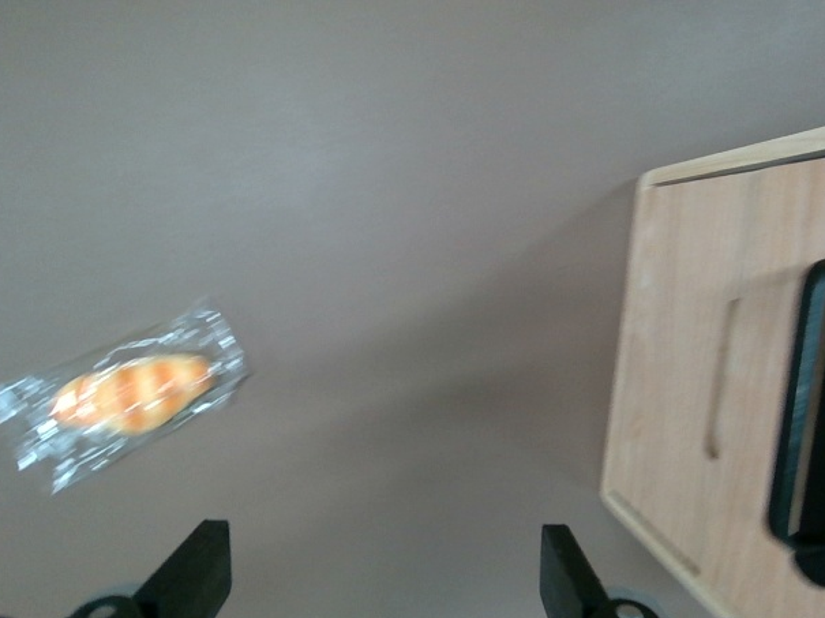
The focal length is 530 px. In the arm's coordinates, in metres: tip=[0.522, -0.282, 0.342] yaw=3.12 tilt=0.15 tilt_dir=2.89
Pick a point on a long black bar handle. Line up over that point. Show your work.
Long black bar handle: at (805, 422)
Where the gripper would land: (352, 320)
Gap right in the picture ≈ 0.236 m
Gap up in the picture ≈ -0.022 m
Picture right, in the arm's axes = (cos(yaw), sin(yaw)) = (cos(3.12), sin(3.12)) = (-1.000, 0.022)
Picture up, in the arm's axes = (-sin(yaw), cos(yaw)) = (-0.022, -1.000)
Move = gap right · picture right + gap up · picture up = 0.236 · (-1.000, 0.022) + (-0.022) · (-0.022, -1.000) = (-0.236, 0.027) m
New position = tip + move = (0.522, -0.282) + (-0.236, 0.027) = (0.286, -0.255) m
Length of the move = √((-0.236)² + 0.027²) = 0.238 m
Lined up before the move (within 0.02 m)? 0.238 ≥ 0.02, so no
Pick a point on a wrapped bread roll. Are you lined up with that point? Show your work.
Wrapped bread roll: at (124, 393)
Where the gripper would land: (352, 320)
Gap right in the picture ≈ -0.187 m
Gap up in the picture ≈ -0.046 m
Picture right, in the arm's axes = (cos(yaw), sin(yaw)) = (cos(3.12), sin(3.12)) = (-1.000, 0.022)
Picture up, in the arm's axes = (-sin(yaw), cos(yaw)) = (-0.022, -1.000)
Move = gap right · picture right + gap up · picture up = -0.187 · (-1.000, 0.022) + (-0.046) · (-0.022, -1.000) = (0.188, 0.042) m
New position = tip + move = (0.522, -0.282) + (0.188, 0.042) = (0.710, -0.240) m
Length of the move = √(0.188² + 0.042²) = 0.193 m
Lined up (within 0.02 m)? 0.193 ≥ 0.02, so no
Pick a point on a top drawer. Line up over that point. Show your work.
Top drawer: at (767, 328)
Where the gripper would land: (352, 320)
Gap right in the picture ≈ 0.262 m
Gap up in the picture ≈ 0.018 m
Picture right, in the arm's axes = (cos(yaw), sin(yaw)) = (cos(3.12), sin(3.12)) = (-1.000, 0.022)
Picture up, in the arm's axes = (-sin(yaw), cos(yaw)) = (-0.022, -1.000)
Move = gap right · picture right + gap up · picture up = 0.262 · (-1.000, 0.022) + 0.018 · (-0.022, -1.000) = (-0.262, -0.012) m
New position = tip + move = (0.522, -0.282) + (-0.262, -0.012) = (0.260, -0.294) m
Length of the move = √((-0.262)² + (-0.012)²) = 0.262 m
Lined up before the move (within 0.02 m)? 0.262 ≥ 0.02, so no
